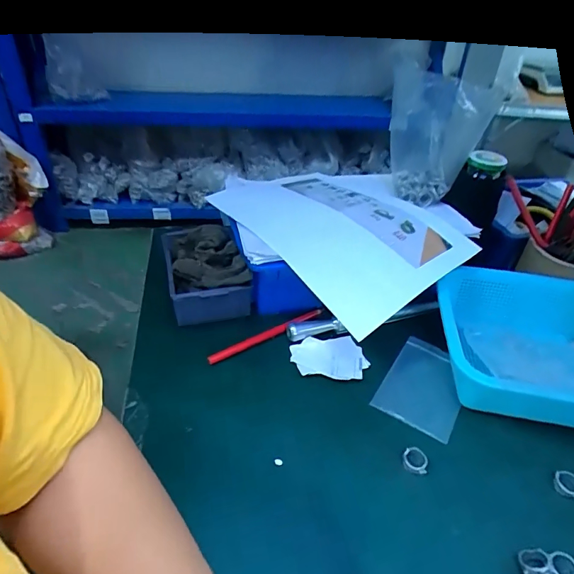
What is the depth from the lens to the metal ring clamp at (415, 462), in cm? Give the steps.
Edges: (415, 446), (415, 474)
Real span parallel to the image plane ≈ 2.5 cm
Span in the image = 474 - 446 = 28 px
Focal length ≈ 420 px
Depth = focal length · real span / span in the image = 420 · 2.5 / 28 = 37.5 cm
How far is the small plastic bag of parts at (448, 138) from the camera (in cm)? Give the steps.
Edges: (457, 78), (416, 205)
Real span parallel to the image plane ≈ 17.0 cm
Span in the image = √((457 - 416)² + (205 - 78)²) = 133 px
Depth = focal length · real span / span in the image = 420 · 17.0 / 133 = 53.7 cm
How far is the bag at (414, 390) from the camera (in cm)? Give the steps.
Edges: (386, 373), (459, 411)
Real span parallel to the image plane ≈ 8.8 cm
Span in the image = √((459 - 386)² + (411 - 373)²) = 82 px
Depth = focal length · real span / span in the image = 420 · 8.8 / 82 = 45.1 cm
